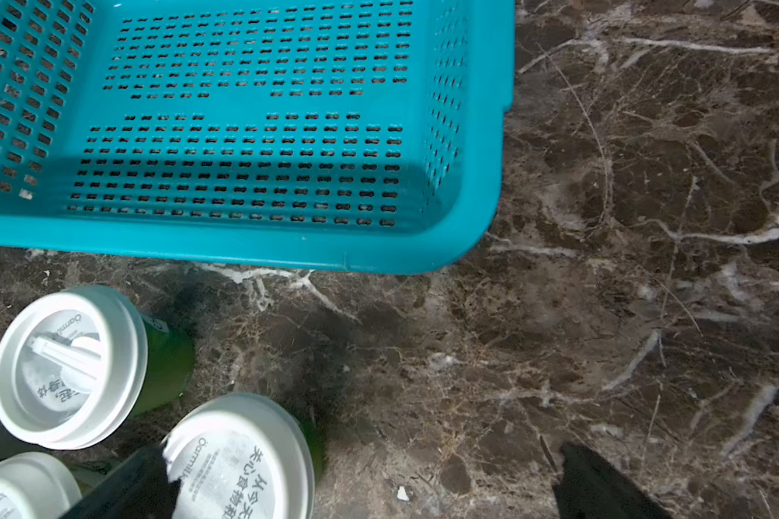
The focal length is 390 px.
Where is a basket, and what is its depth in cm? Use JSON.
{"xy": [180, 68], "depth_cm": 31.7}
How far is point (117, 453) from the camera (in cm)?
24.8
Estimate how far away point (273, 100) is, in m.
0.29
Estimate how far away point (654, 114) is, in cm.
24.3
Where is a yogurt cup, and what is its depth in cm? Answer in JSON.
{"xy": [90, 362], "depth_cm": 19.0}
